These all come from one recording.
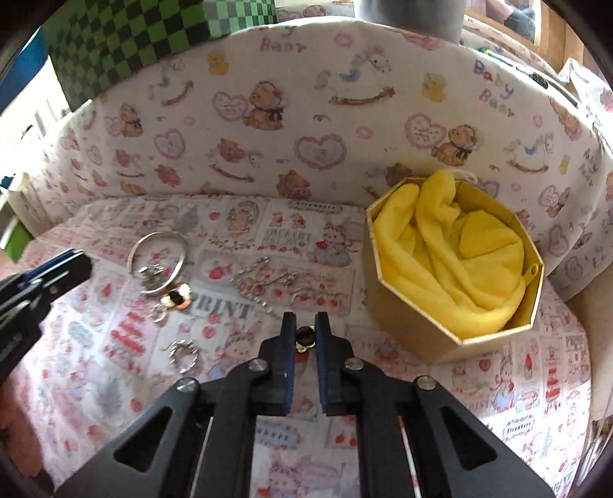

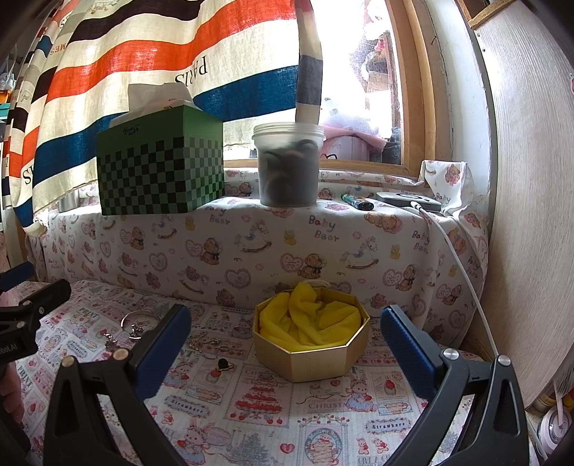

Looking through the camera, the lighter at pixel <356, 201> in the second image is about 27.0 cm away.
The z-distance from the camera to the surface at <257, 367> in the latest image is 19.5 cm.
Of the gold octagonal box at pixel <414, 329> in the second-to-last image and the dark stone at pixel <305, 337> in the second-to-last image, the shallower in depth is the gold octagonal box.
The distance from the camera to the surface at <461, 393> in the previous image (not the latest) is 9.6 cm.
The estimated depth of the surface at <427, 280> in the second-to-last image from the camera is 11.6 cm.
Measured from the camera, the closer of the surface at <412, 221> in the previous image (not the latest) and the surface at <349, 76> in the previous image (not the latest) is the surface at <349, 76> in the previous image (not the latest).
